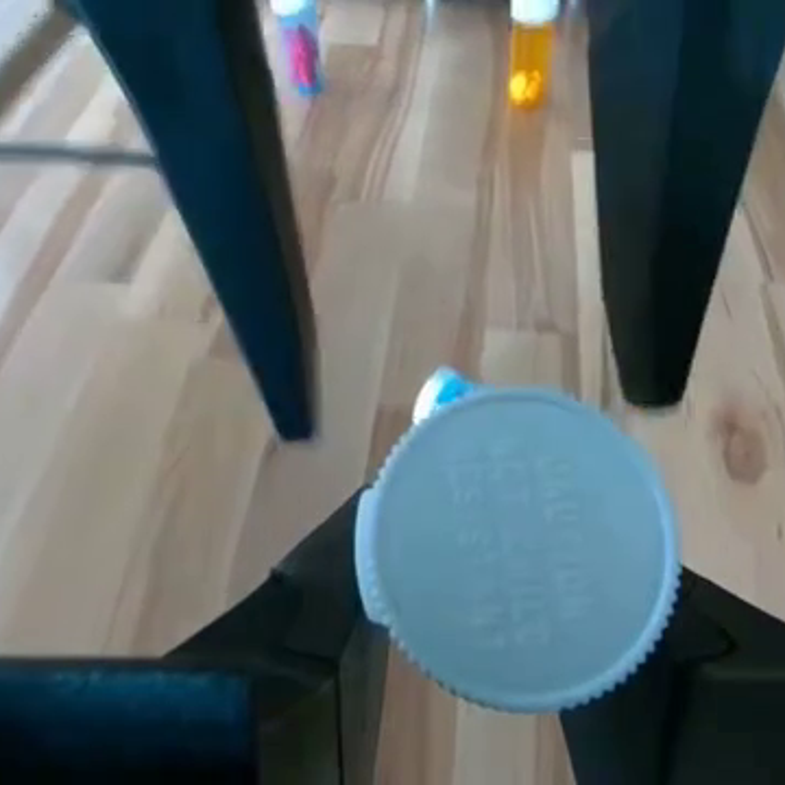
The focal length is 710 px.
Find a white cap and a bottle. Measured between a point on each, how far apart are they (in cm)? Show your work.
White cap: pixel (517, 548), depth ≈ 6.1 cm
Bottle: pixel (526, 57), depth ≈ 42.5 cm
Difference in the image plane ≈ 22.8 cm
Depth difference = 42.5 - 6.1 = 36.4 cm
Total distance = √(difference in the image plane² + depth difference²) = √(22.8² + 36.4²) = 43.0 cm
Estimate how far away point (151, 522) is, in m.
0.278
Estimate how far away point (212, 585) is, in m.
0.262
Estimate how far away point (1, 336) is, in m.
0.340
